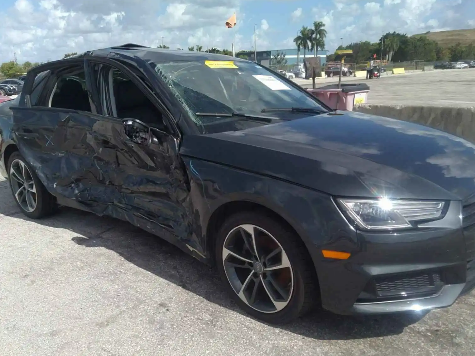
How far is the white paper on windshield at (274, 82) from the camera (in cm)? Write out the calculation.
Endpoints: (252, 75), (290, 89)
Physical size ≈ 36.2 cm
Size in the image = sqrt((290 - 252)^2 + (89 - 75)^2) = 40 px
Focal length ≈ 450 px
Depth = focal length * physical size / size in the image = 450 * 36.2 / 40 = 407.3 cm
